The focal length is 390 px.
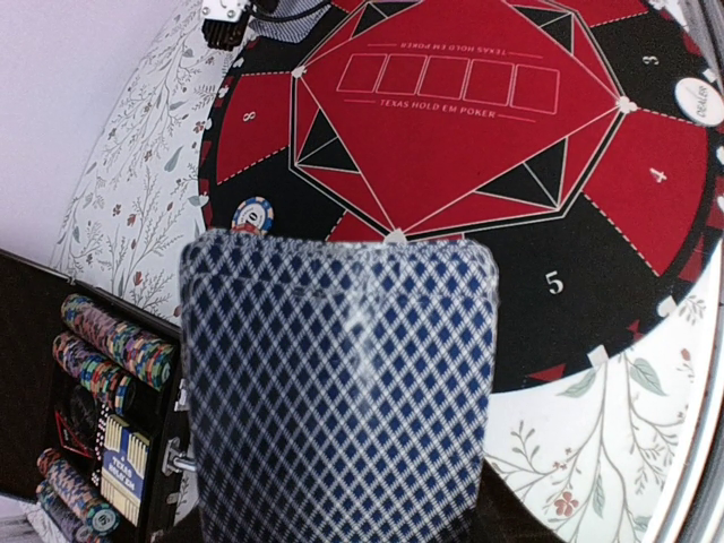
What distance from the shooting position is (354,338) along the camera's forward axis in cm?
6.7

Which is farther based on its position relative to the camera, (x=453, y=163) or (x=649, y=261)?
(x=453, y=163)

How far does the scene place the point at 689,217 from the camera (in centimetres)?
19.4

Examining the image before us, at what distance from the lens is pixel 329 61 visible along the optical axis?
0.329 m

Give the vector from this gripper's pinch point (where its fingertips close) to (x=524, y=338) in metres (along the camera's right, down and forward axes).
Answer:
(0.101, -0.007, 0.125)

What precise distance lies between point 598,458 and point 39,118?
0.681 metres

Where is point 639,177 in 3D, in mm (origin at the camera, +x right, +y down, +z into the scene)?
(194, -62, 213)

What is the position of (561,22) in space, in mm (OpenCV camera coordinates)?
(178, -215, 260)

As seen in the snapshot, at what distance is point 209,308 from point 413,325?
36mm

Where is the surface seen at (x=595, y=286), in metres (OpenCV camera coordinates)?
(0.148, 0.013, 0.210)

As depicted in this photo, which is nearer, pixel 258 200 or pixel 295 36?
pixel 258 200

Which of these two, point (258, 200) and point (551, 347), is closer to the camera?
point (551, 347)

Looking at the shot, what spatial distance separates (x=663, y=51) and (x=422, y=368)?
355mm

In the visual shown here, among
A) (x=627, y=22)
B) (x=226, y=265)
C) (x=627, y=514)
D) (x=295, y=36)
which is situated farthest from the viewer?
(x=295, y=36)

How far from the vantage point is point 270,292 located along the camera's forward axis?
0.215 ft

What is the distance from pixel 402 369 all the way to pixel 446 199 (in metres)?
0.207

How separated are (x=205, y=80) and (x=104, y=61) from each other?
0.216 m

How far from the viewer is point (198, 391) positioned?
0.202 ft

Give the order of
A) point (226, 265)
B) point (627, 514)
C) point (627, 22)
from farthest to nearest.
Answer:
point (627, 22), point (627, 514), point (226, 265)

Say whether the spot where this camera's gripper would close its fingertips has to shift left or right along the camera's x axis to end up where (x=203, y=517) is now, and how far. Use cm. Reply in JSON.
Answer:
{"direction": "left", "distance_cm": 2.9}

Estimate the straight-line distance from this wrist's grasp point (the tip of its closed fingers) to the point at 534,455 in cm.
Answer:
16.3

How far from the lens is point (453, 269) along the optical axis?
0.234 feet

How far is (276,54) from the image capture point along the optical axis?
35.7cm

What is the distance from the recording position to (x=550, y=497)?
188mm

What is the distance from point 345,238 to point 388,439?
217mm

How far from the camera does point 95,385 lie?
10.93 inches

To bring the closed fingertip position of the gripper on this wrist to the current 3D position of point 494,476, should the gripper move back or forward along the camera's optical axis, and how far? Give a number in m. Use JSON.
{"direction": "back", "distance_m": 0.021}
